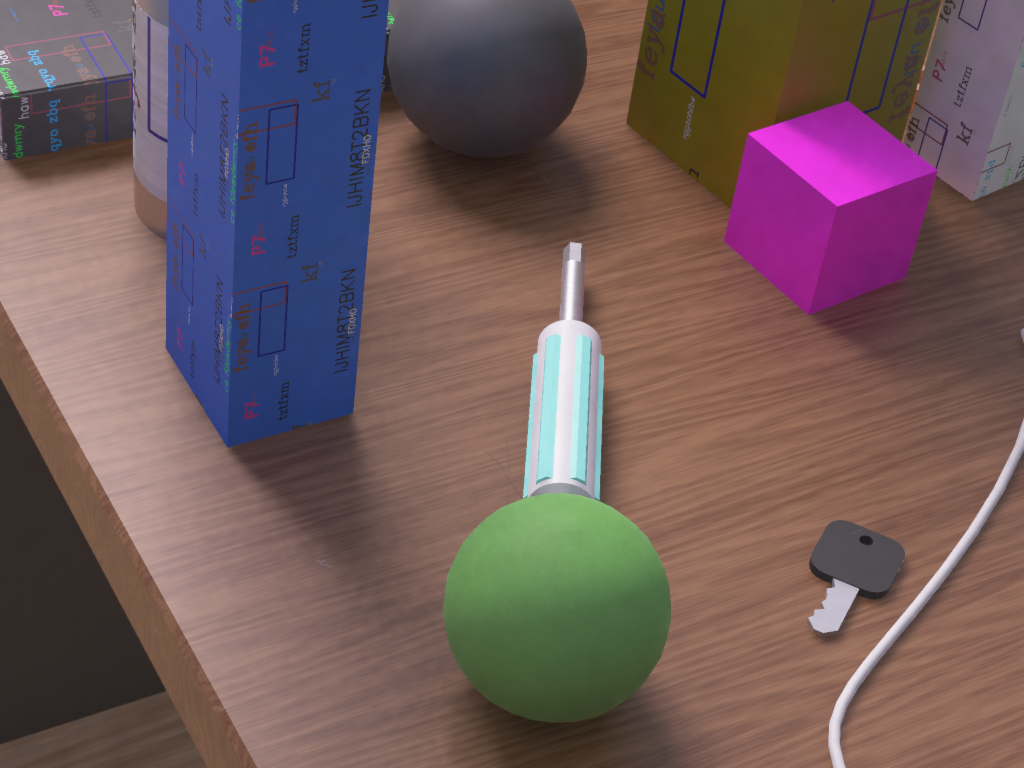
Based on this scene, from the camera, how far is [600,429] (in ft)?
1.97

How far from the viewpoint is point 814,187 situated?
650mm

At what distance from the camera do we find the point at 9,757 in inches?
58.48

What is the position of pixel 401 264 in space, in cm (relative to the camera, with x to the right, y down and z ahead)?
(-3.5, -3.8, 66.8)

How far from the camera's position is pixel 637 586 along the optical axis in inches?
19.87

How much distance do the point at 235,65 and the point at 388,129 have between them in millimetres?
211

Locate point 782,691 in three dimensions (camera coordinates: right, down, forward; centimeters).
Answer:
(7.1, 8.0, 55.1)

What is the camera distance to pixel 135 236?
0.66 meters

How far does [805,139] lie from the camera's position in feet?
2.20

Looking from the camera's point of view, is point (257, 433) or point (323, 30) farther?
point (257, 433)

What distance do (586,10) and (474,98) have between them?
0.455ft

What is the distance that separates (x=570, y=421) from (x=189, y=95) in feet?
0.45

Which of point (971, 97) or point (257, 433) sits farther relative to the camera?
point (971, 97)

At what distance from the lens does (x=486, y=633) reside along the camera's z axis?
50.3 cm

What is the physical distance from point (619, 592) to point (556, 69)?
9.22 inches

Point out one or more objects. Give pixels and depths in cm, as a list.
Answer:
- block [828,206]: 64.8 cm
- ball [557,608]: 49.7 cm

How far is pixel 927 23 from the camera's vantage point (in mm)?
698

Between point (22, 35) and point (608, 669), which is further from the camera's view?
point (22, 35)
